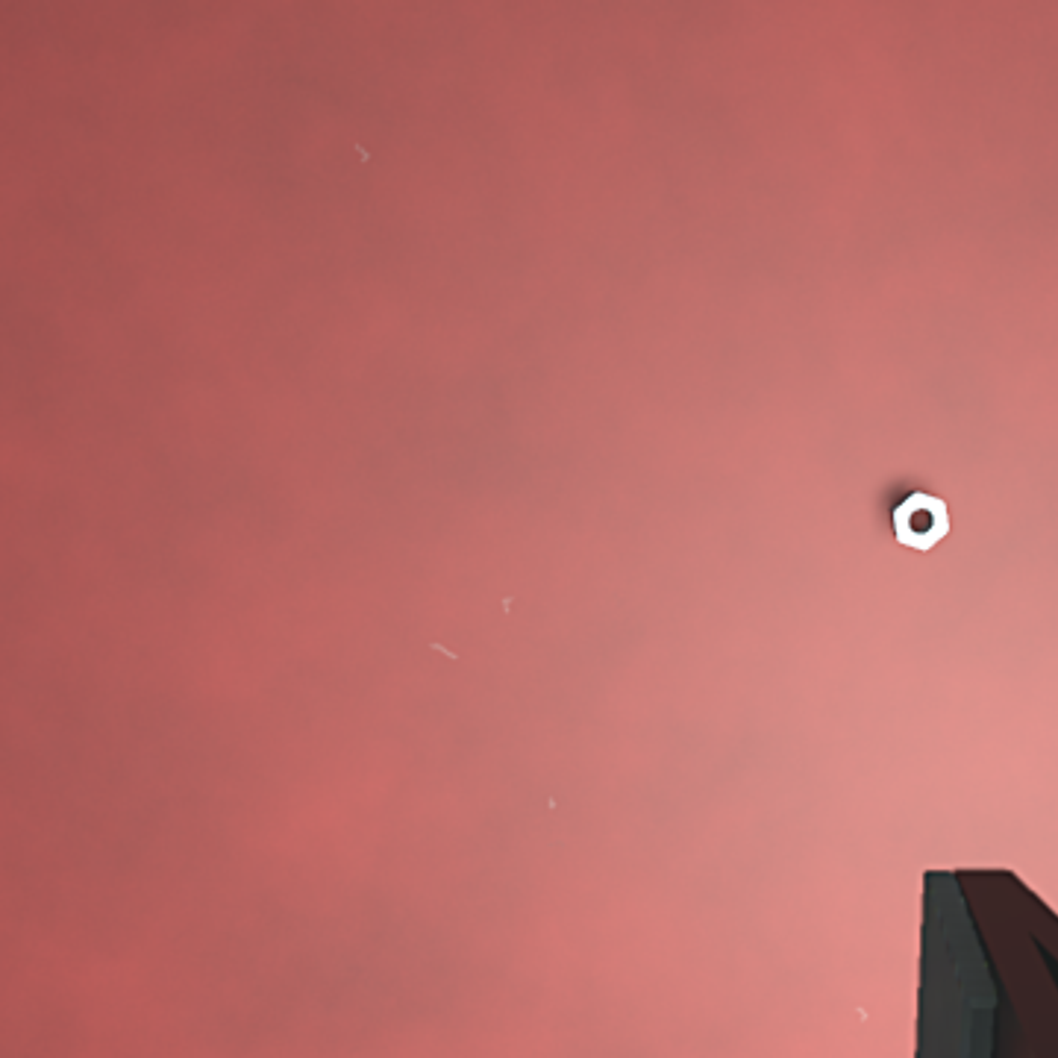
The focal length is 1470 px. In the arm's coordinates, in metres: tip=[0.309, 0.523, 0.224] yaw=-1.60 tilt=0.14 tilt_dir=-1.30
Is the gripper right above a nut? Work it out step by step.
Nut: at (927, 530)
Going straight down, the gripper lands at: (452, 462)
Error right in the image ≈ 0.126 m
Error up in the image ≈ -0.018 m
Image right, in the arm's axes = (cos(yaw), sin(yaw)) = (cos(-1.60), sin(-1.60)) = (-0.029, -1.000)
Image up, in the arm's axes = (-sin(yaw), cos(yaw)) = (1.000, -0.029)
Move = error right · image right + error up · image up = 0.126 · (-0.029, -1.000) + (-0.018) · (1.000, -0.029) = (-0.022, -0.125) m
Goal = tip + move = (0.309, 0.523) + (-0.022, -0.125) = (0.287, 0.398) m
Length of the move = √((-0.022)² + (-0.125)²) = 0.127 m
Lined up (within 0.02 m)? 0.127 ≥ 0.02, so no
